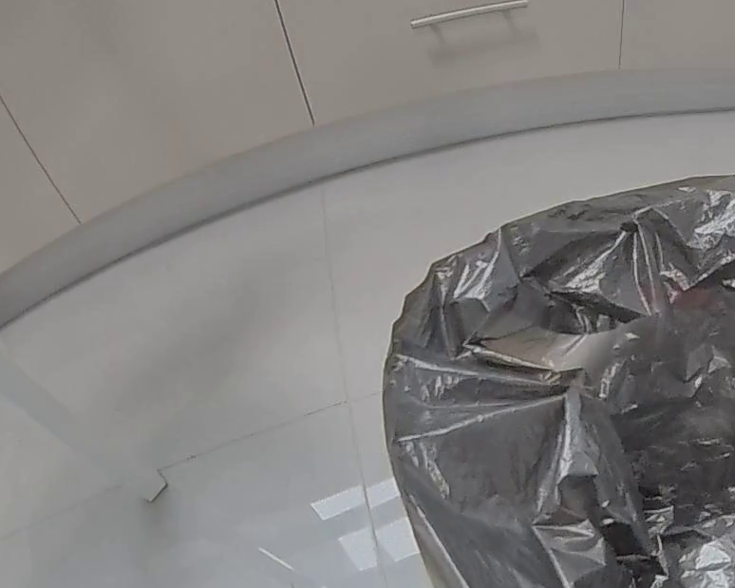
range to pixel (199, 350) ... 0.638 meters
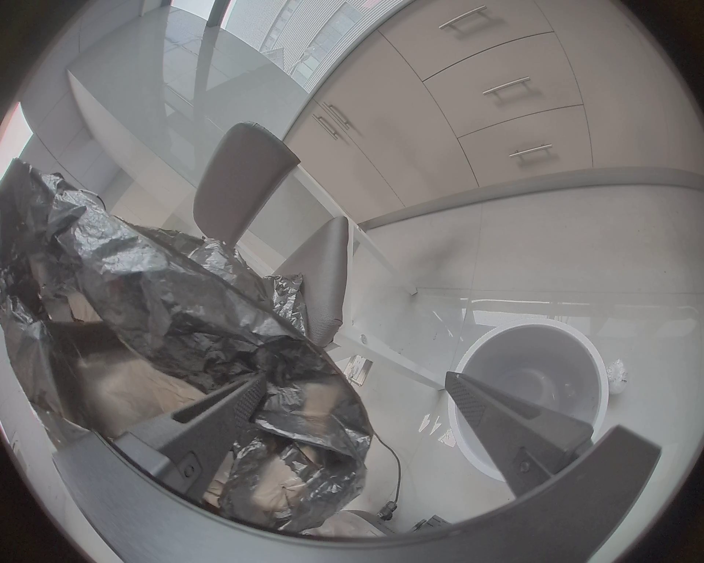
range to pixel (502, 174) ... 0.523 meters
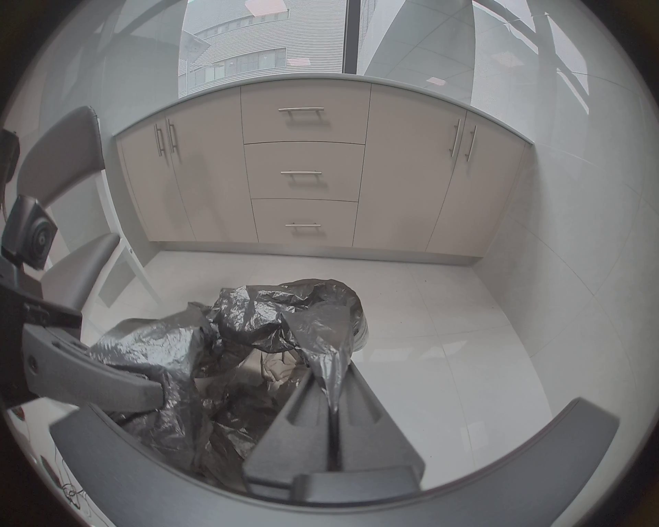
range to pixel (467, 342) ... 0.561 meters
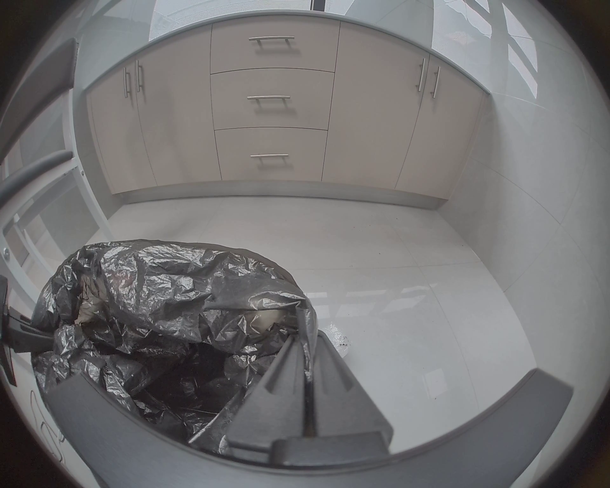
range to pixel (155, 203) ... 0.714 meters
